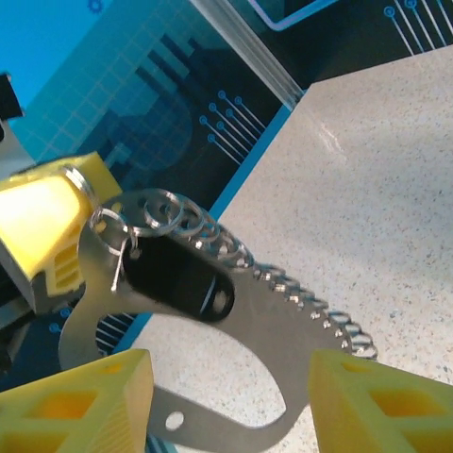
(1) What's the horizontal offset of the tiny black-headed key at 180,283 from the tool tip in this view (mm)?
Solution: left: 16
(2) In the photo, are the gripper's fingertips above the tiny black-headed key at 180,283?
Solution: no
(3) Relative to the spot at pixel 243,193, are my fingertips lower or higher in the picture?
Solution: lower
